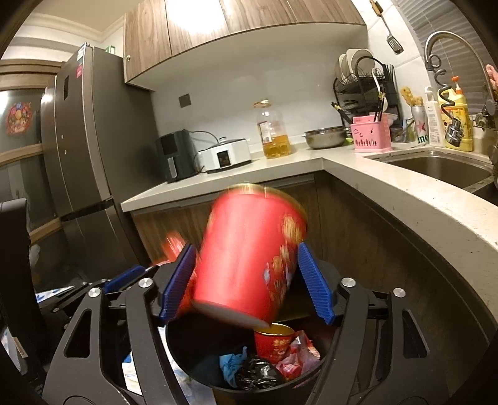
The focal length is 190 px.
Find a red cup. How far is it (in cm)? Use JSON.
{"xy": [256, 226], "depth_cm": 11.0}
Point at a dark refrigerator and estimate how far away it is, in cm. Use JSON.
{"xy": [99, 131], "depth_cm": 70.7}
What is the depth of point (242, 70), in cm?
109.3
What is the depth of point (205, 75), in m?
1.13
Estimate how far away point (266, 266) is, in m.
0.10
